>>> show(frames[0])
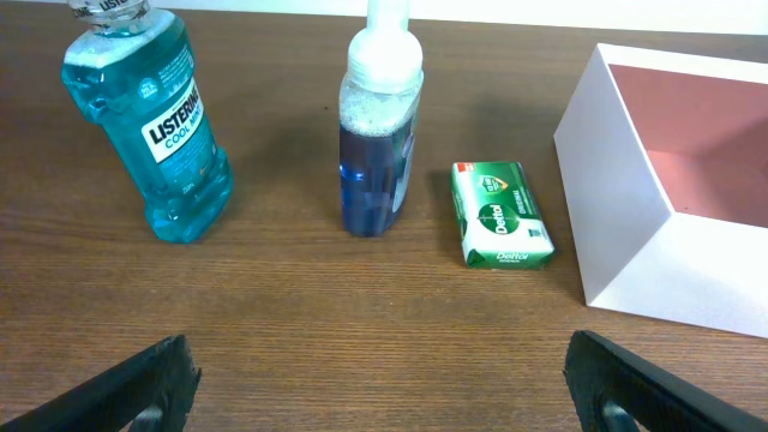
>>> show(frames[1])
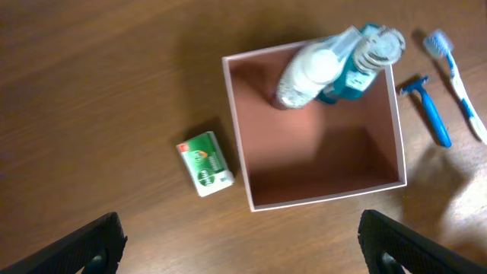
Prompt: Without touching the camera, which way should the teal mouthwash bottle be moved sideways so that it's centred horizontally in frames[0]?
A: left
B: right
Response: B

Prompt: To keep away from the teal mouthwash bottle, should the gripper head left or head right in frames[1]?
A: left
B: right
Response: A

